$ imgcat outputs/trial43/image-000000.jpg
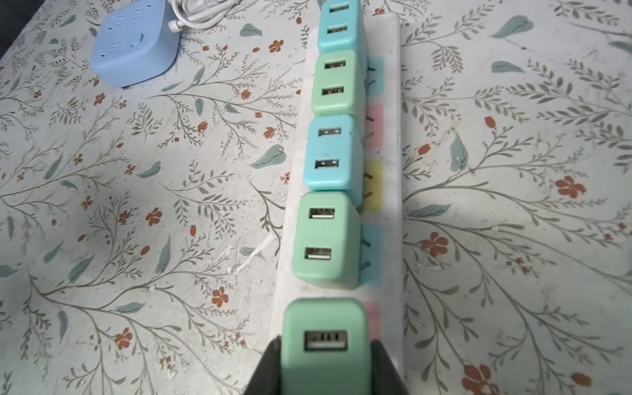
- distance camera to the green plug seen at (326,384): 0.074 m
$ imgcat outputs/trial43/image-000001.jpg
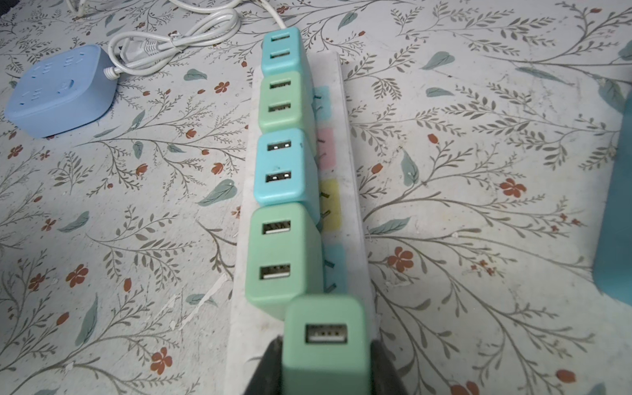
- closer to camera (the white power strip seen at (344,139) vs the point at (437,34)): the white power strip seen at (344,139)
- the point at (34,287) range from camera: 0.224 m
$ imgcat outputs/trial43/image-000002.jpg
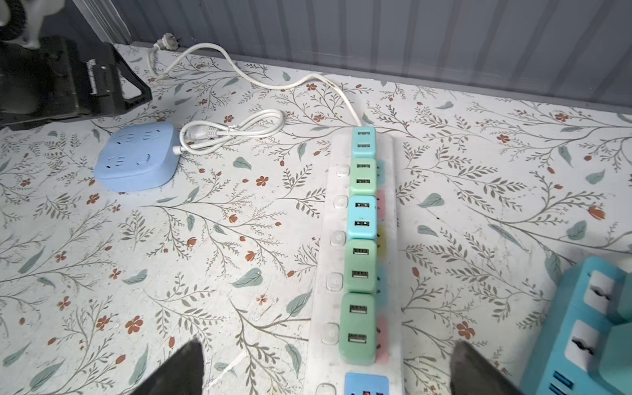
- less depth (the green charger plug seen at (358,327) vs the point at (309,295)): the green charger plug seen at (358,327)
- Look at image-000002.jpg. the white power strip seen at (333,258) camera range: 0.267 m
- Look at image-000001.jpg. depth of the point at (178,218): 0.227 m
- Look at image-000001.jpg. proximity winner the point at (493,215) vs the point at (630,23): the point at (493,215)
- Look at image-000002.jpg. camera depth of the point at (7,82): 0.239 m
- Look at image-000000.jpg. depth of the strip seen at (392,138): 0.183 m
